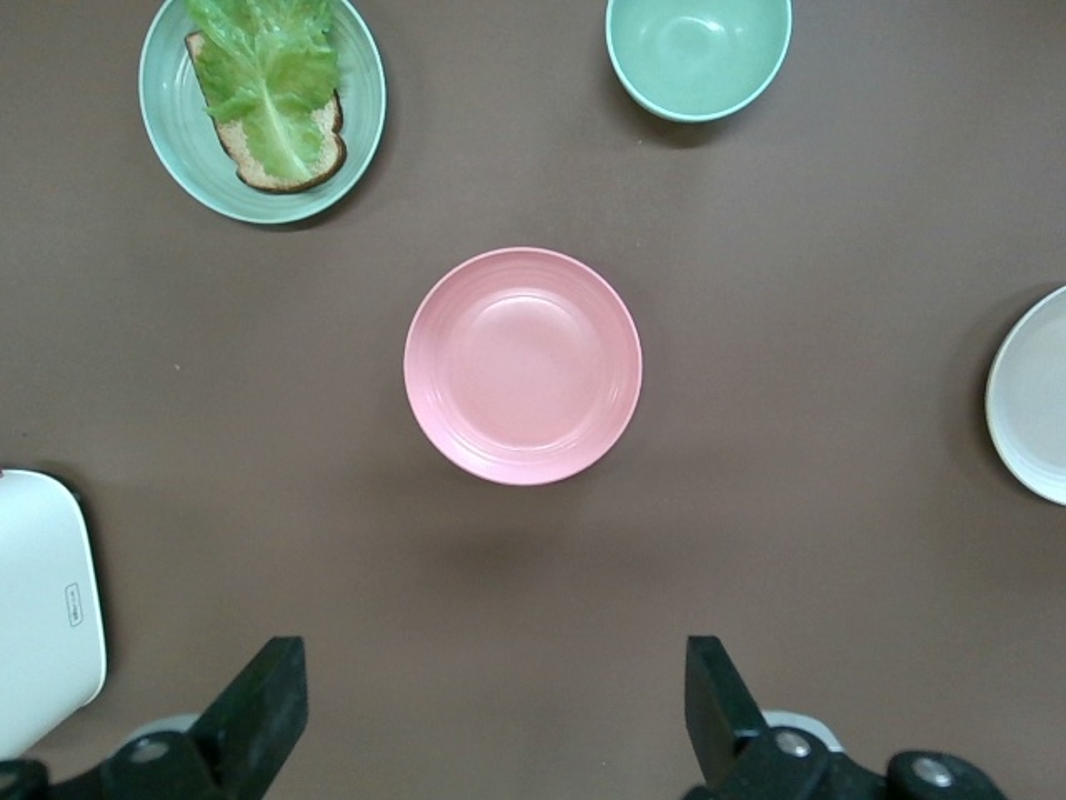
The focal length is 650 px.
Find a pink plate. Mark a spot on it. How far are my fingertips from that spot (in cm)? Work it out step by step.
Where the fingertips would meet: at (497, 651), depth ≈ 16.4 cm
Pink plate: at (523, 345), depth ≈ 55.8 cm
Forward = object depth − fingertip depth = 55.8 − 16.4 = 39.4 cm
Right of the fingertips ≈ -0.2 cm
Down from the fingertips ≈ -11.5 cm
Straight-line distance = √(forward² + right² + down²) = √(39.4² + (-0.2)² + (-11.5)²) = 41.0 cm
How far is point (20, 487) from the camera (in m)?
0.554
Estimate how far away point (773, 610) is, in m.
0.585
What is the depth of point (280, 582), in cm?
60.1
